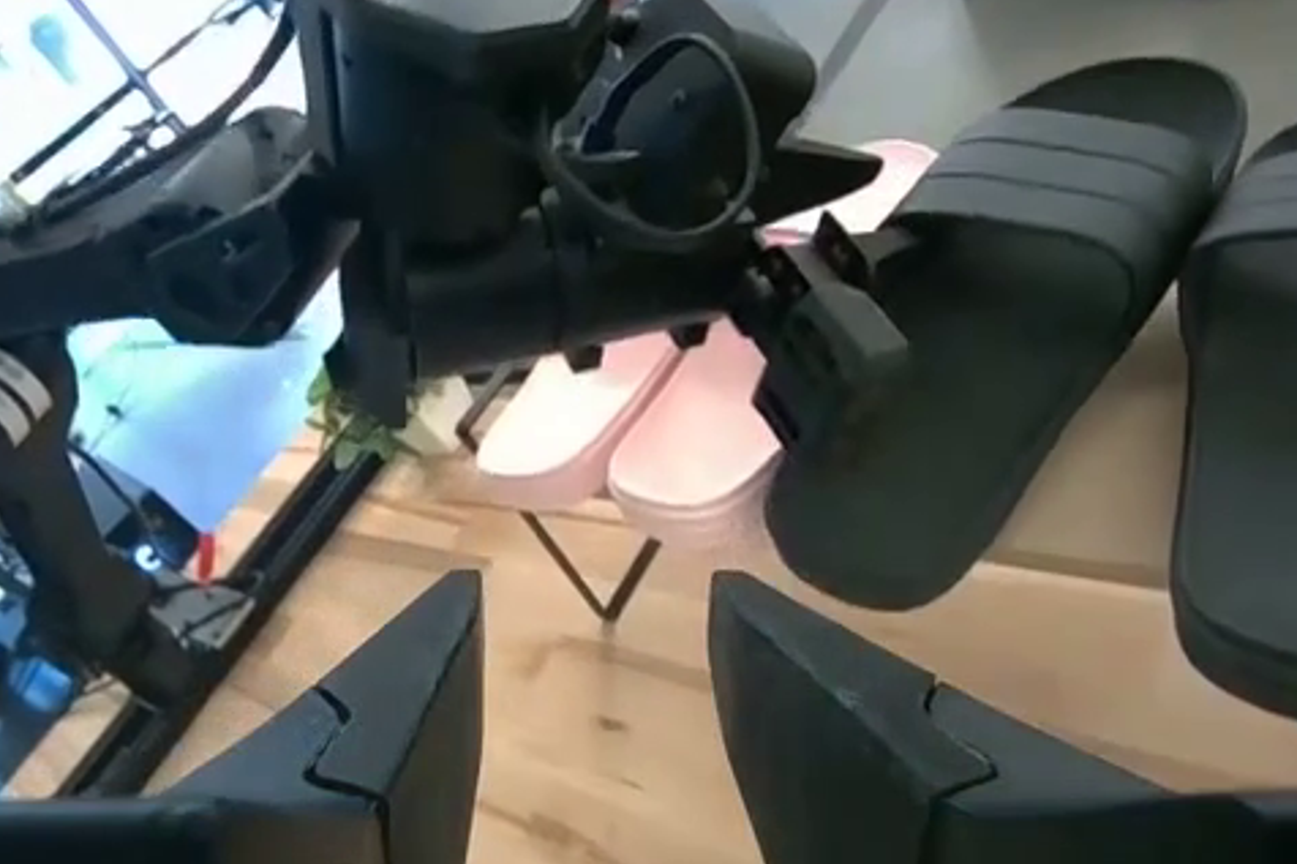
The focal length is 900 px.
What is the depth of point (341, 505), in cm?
81.0
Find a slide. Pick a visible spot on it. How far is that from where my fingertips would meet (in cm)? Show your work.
Where the fingertips would meet: pixel (619, 609), depth ≈ 10.9 cm
Slide: pixel (1055, 213), depth ≈ 31.0 cm
Ahead = object depth - fingertip depth = 31.0 - 10.9 = 20.1 cm
Right of the fingertips ≈ 17.3 cm
Down from the fingertips ≈ -10.3 cm
Straight-line distance = √(ahead² + right² + down²) = √(20.1² + 17.3² + (-10.3)²) = 28.4 cm
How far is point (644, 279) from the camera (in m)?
0.283
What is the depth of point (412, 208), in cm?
23.7
